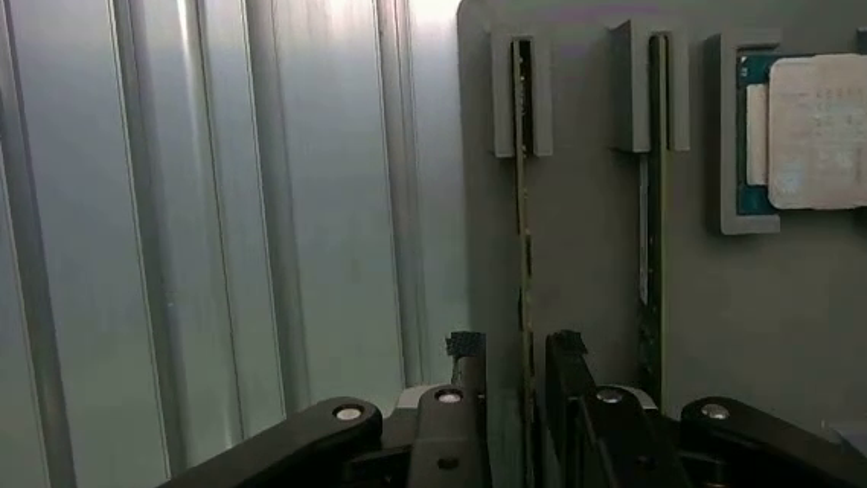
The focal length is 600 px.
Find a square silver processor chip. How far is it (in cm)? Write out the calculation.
Location: (834, 104)
Endpoints: (836, 55), (836, 208)
Apparent size = 208 - 55 = 153 px
True size: about 4.3 cm
Depth = focal length * true size / apparent size = 600 * 4.3 / 153 = 16.9 cm
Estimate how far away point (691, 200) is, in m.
0.18
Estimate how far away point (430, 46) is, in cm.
18.4
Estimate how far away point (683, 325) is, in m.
0.18
